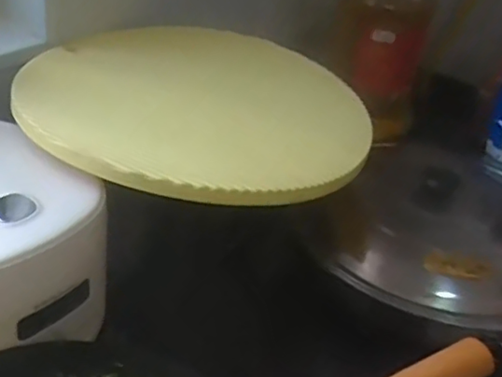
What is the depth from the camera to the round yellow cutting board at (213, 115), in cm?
70.3
